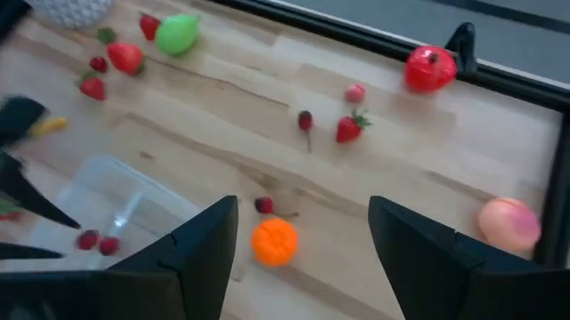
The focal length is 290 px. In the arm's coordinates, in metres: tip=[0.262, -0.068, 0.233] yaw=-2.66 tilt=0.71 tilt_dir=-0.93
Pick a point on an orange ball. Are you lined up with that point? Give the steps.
Orange ball: pixel (273, 240)
Spot straight below the gripper: (321, 244)
Offset right in the image ≈ -0.050 m
Offset up in the image ≈ 0.002 m
Image right, in the arm's axes = (cos(yaw), sin(yaw)) = (cos(-2.66), sin(-2.66)) = (-0.886, -0.463)
Image up, in the arm's axes = (-sin(yaw), cos(yaw)) = (0.463, -0.886)
Move = offset right * image right + offset up * image up = -0.050 * (-0.886, -0.463) + 0.002 * (0.463, -0.886) = (0.045, 0.021) m
New position = tip + move = (0.262, -0.068) + (0.045, 0.021) = (0.307, -0.047) m
Distance to move = sqrt(0.045^2 + 0.021^2) = 0.050 m
Lined up (within 0.02 m)? 0.050 >= 0.02, so no
